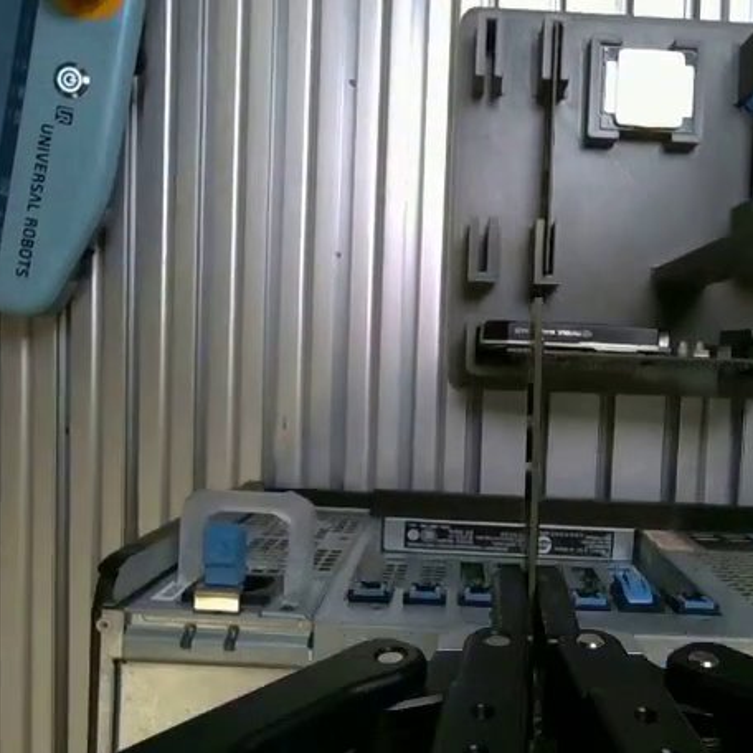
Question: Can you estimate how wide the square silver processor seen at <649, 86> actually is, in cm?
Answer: Close to 5.1cm.

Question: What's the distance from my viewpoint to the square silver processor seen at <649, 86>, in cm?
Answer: Estimated at 35.7cm.

